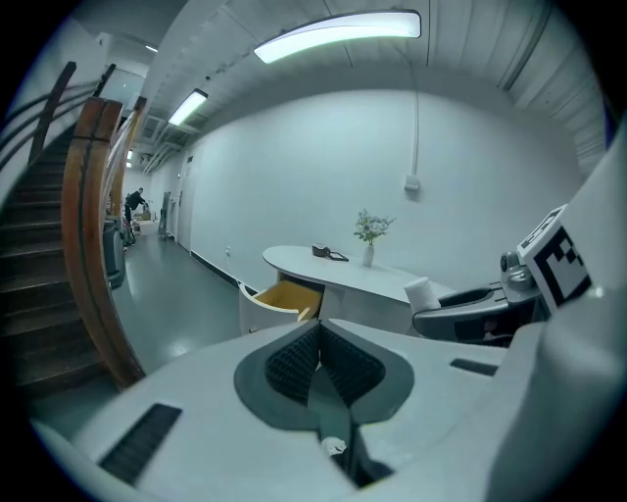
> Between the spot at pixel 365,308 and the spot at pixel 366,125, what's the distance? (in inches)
around 50.4in
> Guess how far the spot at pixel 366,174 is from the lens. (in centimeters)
around 96.0cm
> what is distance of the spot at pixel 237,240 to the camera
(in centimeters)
around 156.8cm
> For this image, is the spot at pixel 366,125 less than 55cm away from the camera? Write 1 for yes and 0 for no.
0
